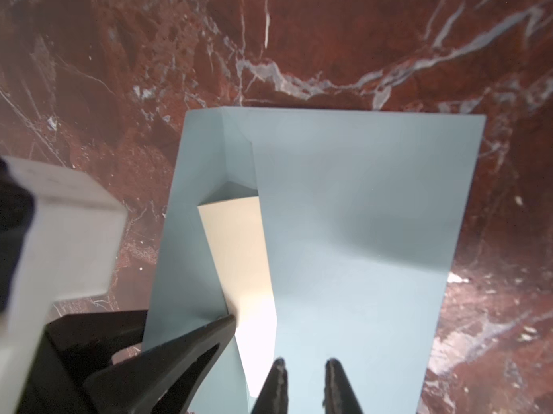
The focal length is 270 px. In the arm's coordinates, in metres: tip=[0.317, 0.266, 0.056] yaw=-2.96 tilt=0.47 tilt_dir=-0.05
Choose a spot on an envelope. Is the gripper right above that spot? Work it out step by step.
Envelope: pixel (354, 181)
Spot straight below the gripper: (349, 291)
Offset right in the picture ≈ 0.000 m
Offset up in the picture ≈ 0.053 m
Picture right, in the arm's axes = (cos(yaw), sin(yaw)) = (cos(-2.96), sin(-2.96)) = (-0.984, -0.181)
Picture up, in the arm's axes = (-sin(yaw), cos(yaw)) = (0.181, -0.984)
Move = offset right × picture right + offset up × picture up = 0.000 × (-0.984, -0.181) + 0.053 × (0.181, -0.984) = (0.010, -0.052) m
Target = tip + move = (0.317, 0.266) + (0.010, -0.052) = (0.327, 0.214) m
Distance to move = √(0.010² + (-0.052)²) = 0.053 m
Lined up (within 0.02 m)? 0.053 ≥ 0.02, so no
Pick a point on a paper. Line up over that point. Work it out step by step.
Paper: pixel (232, 222)
Spot straight below the gripper: (349, 291)
Offset right in the picture ≈ -0.063 m
Offset up in the picture ≈ 0.027 m
Picture right, in the arm's axes = (cos(yaw), sin(yaw)) = (cos(-2.96), sin(-2.96)) = (-0.984, -0.181)
Picture up, in the arm's axes = (-sin(yaw), cos(yaw)) = (0.181, -0.984)
Move = offset right × picture right + offset up × picture up = -0.063 × (-0.984, -0.181) + 0.027 × (0.181, -0.984) = (0.067, -0.015) m
Target = tip + move = (0.317, 0.266) + (0.067, -0.015) = (0.384, 0.251) m
Distance to move = √(0.067² + (-0.015)²) = 0.069 m
Lined up before the move (within 0.02 m)? 0.069 ≥ 0.02, so no
